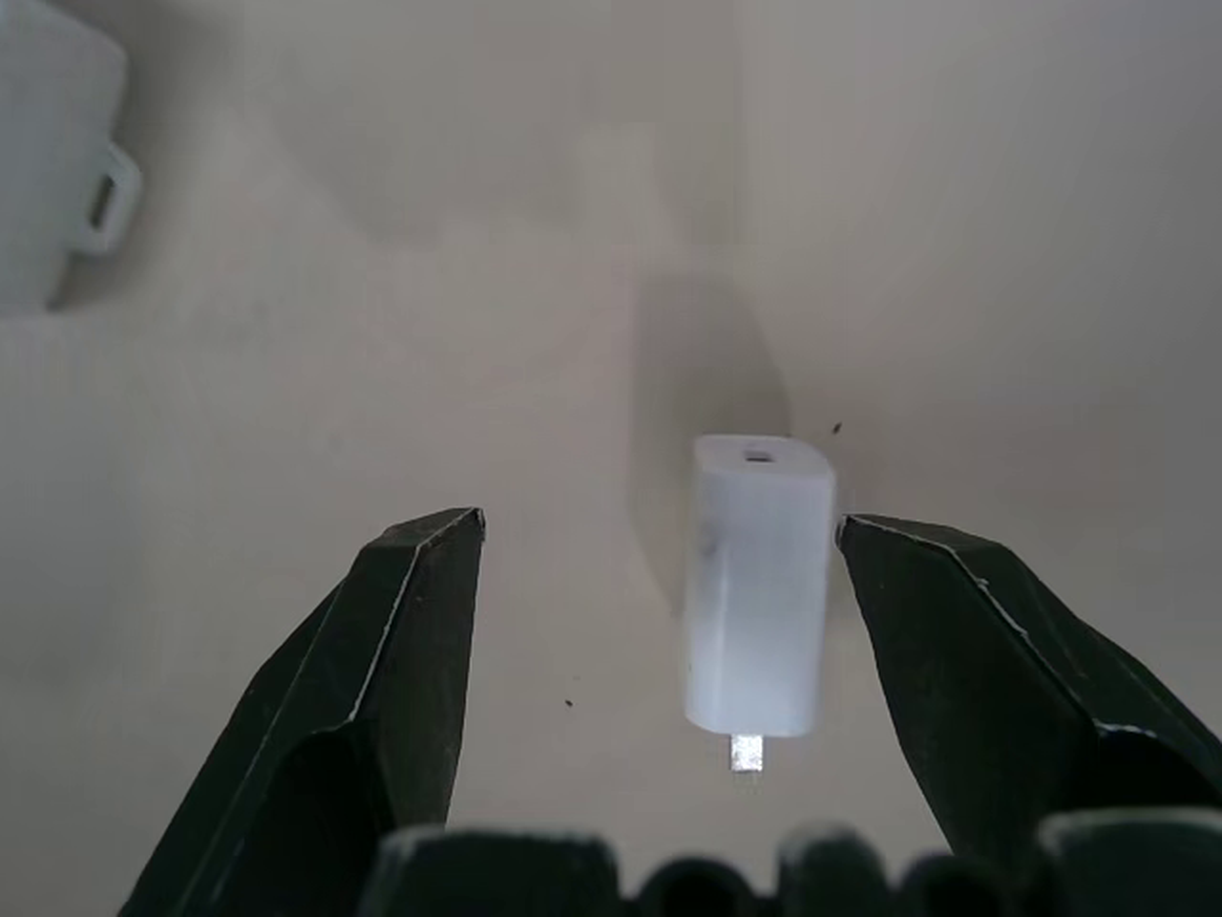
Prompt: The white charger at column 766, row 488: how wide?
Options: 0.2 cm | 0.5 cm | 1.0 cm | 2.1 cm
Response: 2.1 cm

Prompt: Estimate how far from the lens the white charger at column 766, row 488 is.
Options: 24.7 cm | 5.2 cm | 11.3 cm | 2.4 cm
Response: 11.3 cm

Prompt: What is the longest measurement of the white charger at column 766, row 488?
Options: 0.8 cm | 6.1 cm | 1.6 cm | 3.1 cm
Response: 6.1 cm

